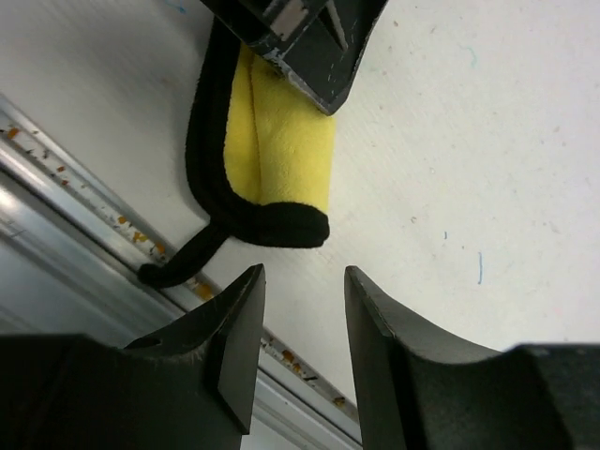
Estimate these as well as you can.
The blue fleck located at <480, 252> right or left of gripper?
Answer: right
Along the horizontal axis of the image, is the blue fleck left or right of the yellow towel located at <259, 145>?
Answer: right
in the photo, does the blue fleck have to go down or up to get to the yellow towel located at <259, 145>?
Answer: up
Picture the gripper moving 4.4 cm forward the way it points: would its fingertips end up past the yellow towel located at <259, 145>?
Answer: No
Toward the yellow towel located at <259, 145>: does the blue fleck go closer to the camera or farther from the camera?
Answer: closer
